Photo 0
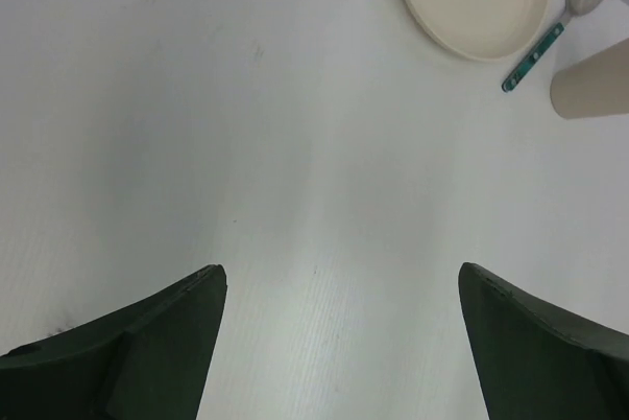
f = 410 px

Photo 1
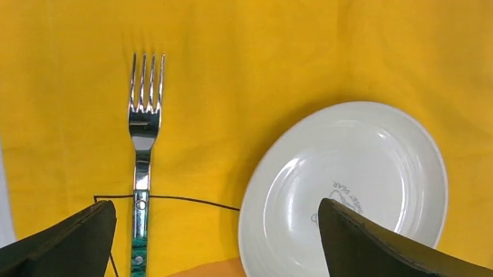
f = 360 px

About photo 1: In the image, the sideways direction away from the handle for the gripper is right.
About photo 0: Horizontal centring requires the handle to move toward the left.
